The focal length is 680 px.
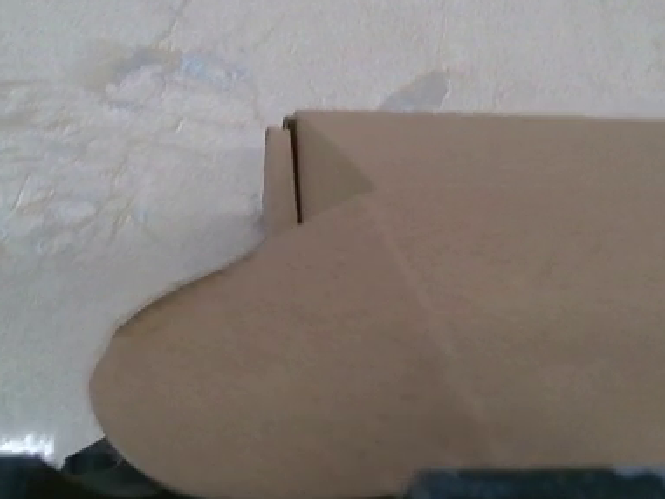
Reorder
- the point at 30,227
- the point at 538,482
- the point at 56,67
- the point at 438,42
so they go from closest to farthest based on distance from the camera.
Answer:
the point at 538,482 < the point at 30,227 < the point at 56,67 < the point at 438,42

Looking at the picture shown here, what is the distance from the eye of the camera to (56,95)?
219 millimetres

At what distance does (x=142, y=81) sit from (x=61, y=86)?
0.025m

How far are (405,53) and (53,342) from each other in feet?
0.510

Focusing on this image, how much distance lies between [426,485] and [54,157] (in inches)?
7.98

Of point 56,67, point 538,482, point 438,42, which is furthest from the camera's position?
point 438,42

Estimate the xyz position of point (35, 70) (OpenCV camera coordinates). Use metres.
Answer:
(-0.097, -0.059, 0.221)

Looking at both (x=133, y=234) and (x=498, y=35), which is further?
(x=498, y=35)

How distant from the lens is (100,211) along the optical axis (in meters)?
0.207

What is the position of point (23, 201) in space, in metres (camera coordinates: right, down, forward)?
(-0.093, -0.014, 0.204)

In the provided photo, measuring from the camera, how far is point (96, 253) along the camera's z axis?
202 mm

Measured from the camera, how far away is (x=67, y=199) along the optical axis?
20.6cm

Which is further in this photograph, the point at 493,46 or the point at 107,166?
the point at 493,46

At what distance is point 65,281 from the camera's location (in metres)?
0.197

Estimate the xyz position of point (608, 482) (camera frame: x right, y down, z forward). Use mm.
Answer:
(14, 12, 34)

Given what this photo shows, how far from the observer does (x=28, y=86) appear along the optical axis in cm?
21.8

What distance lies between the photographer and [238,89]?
0.231 m

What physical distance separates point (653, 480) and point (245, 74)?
21.7cm

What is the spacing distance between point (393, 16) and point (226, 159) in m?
0.090

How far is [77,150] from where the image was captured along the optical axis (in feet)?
0.698

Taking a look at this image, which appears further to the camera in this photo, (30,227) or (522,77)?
(522,77)

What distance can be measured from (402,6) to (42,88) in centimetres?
13.3

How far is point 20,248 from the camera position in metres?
0.199
